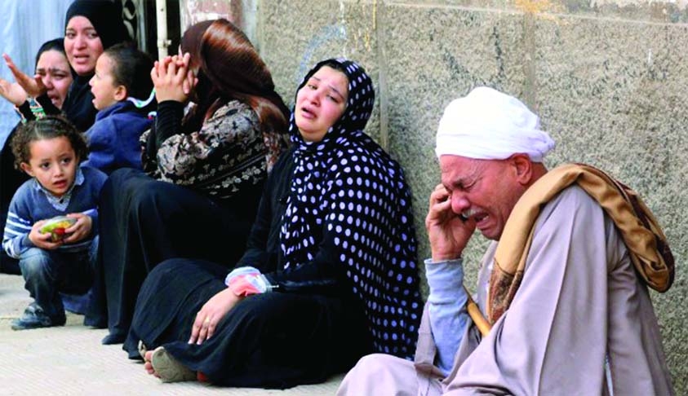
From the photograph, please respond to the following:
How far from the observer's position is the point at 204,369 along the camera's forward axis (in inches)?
299

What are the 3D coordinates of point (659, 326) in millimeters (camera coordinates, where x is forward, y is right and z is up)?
(6557, 928, -378)

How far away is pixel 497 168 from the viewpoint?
559cm

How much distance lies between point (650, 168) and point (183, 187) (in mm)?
2659

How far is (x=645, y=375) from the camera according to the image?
203 inches

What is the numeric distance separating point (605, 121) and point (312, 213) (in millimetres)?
1443

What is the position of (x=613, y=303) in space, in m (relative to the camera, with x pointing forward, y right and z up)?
(5.18, 0.63, -0.25)

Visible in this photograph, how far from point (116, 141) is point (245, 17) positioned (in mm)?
787

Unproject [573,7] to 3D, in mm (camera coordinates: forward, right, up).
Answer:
(6925, 712, 592)

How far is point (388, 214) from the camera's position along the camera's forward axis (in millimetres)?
7843

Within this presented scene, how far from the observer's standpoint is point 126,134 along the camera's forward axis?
9.79 m

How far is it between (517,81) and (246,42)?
6.08 feet

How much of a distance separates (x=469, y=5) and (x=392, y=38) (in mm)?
698

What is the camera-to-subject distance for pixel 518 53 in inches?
285

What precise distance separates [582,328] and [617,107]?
166 cm

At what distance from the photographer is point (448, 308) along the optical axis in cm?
600

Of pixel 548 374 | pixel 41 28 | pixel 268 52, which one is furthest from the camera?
pixel 41 28

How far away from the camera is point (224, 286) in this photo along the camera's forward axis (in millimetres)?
7943

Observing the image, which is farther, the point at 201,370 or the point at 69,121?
the point at 69,121

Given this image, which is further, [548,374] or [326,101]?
[326,101]

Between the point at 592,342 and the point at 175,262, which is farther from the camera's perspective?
the point at 175,262

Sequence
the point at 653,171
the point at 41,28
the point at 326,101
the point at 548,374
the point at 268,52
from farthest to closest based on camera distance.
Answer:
1. the point at 41,28
2. the point at 268,52
3. the point at 326,101
4. the point at 653,171
5. the point at 548,374

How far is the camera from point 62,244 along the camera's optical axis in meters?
9.46
